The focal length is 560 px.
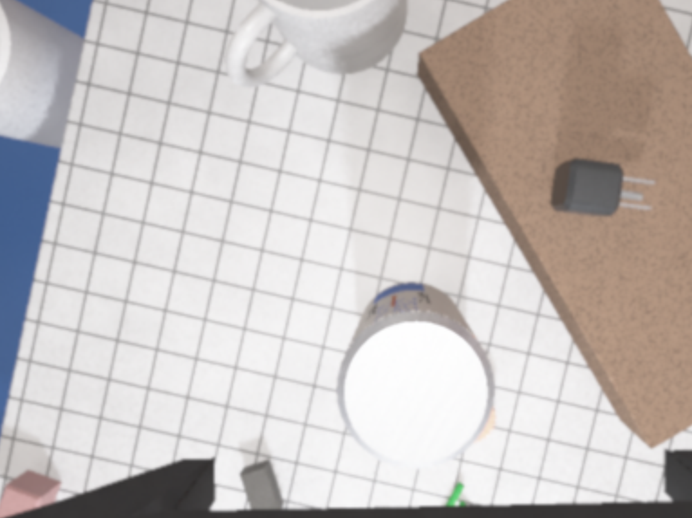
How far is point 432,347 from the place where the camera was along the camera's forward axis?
22.8 cm

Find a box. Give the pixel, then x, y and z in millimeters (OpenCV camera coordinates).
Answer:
(631, 277), at (154, 10, 289)

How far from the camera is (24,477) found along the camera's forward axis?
14.62 inches

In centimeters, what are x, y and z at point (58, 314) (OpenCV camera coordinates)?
(-17.7, 3.4, 37.3)

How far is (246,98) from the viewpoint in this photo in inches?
13.84

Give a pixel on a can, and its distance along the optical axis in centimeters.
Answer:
[414,379], 22.9 centimeters

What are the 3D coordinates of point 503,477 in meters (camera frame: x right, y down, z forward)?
(0.100, 0.138, 0.351)

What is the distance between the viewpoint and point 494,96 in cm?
29.1

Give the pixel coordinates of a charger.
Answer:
(593, 188)

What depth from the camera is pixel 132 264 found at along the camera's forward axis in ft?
1.200

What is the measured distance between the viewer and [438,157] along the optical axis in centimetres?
34.2

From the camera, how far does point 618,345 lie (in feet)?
0.960

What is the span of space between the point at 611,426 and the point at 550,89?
0.212 metres

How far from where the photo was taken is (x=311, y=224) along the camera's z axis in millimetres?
353

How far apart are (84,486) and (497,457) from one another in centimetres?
26.1

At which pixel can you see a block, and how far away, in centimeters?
(261, 486), 35.4 centimeters
